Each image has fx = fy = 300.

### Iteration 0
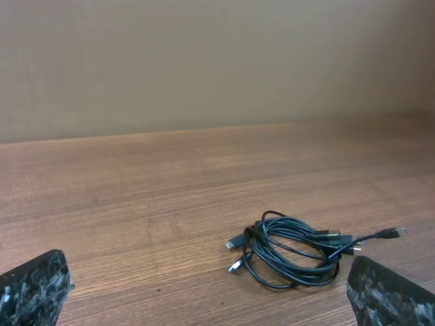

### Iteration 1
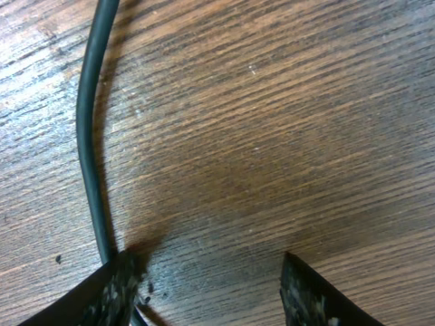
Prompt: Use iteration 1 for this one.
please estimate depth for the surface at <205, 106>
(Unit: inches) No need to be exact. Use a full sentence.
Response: The distance from the camera to the surface at <205, 106> comes out to 3 inches.

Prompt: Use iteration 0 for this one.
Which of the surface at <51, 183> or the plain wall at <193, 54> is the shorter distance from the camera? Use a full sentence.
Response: Of the surface at <51, 183> and the plain wall at <193, 54>, the shallower in depth is the surface at <51, 183>.

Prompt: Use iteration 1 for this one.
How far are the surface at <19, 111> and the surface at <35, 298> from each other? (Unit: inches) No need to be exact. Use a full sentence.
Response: Measured point to point, the surface at <19, 111> and the surface at <35, 298> are 3 inches apart.

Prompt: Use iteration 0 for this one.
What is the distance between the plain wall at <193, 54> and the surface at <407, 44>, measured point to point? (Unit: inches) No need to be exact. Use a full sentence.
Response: Between the plain wall at <193, 54> and the surface at <407, 44>, the distance is 23 inches.

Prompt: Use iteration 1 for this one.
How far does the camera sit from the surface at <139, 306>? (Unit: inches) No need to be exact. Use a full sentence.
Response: From where the picture was taken, the surface at <139, 306> is about 4 inches away.

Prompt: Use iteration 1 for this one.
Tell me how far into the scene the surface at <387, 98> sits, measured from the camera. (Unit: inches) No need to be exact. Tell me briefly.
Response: The surface at <387, 98> is at a depth of 3 inches.

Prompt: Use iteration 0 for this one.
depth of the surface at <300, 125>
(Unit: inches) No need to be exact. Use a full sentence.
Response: The z-distance from the camera to the surface at <300, 125> is 29 inches.

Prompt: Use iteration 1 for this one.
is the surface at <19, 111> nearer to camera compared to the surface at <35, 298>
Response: Yes.

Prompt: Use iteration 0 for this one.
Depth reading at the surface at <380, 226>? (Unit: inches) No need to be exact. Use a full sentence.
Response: The z-distance from the camera to the surface at <380, 226> is 16 inches.

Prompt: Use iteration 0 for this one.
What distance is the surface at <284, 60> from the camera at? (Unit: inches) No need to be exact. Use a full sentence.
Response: The distance from the camera to the surface at <284, 60> comes out to 26 inches.

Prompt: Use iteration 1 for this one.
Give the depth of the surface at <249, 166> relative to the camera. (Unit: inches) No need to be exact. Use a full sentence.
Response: In camera coordinates, the surface at <249, 166> has a depth of 3 inches.

